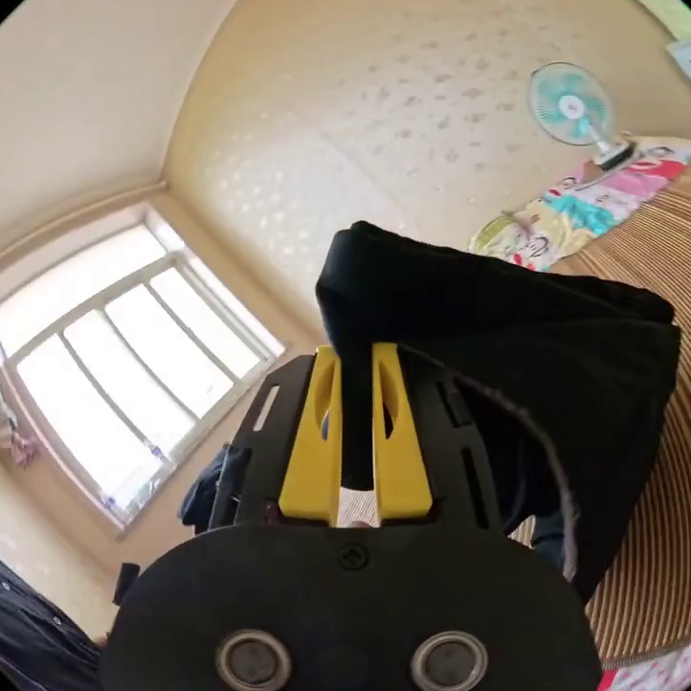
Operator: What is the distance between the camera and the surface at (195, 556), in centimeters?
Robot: The depth is 4 cm.
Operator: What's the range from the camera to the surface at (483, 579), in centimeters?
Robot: The surface at (483, 579) sits about 4 cm away.
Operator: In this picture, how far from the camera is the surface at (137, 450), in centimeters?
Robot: It's roughly 123 cm from the lens.
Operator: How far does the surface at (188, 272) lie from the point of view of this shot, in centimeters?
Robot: Looks like 191 cm.
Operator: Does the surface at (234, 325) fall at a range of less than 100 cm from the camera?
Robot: No
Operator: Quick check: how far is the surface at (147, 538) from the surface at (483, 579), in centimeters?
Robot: 182 cm
